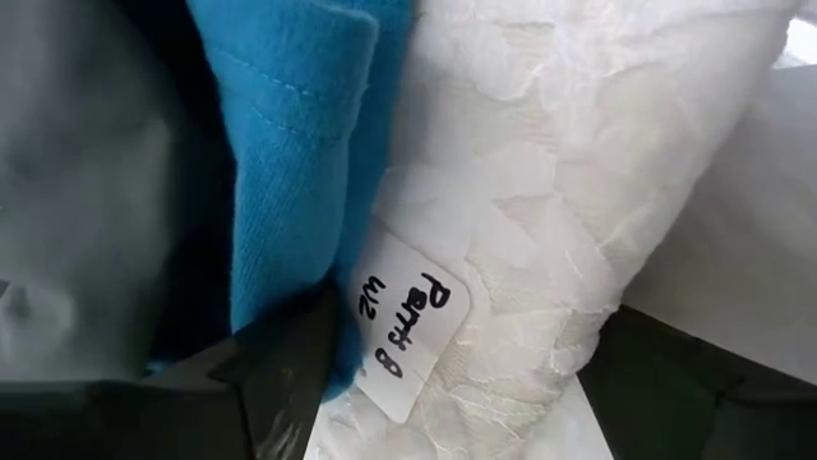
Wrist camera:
What's the distance between the gripper's fingertips and the grey cloth at 106,173?
Options: 9.9cm | 42.5cm | 20.5cm | 4.8cm
-> 9.9cm
Say whether the white lacy garment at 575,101 is left of the gripper.
Options: Yes | No
-> No
On the wrist camera, does the arm need to shift up or down to be pointed dead at the white lacy garment?
Options: up | down
-> up
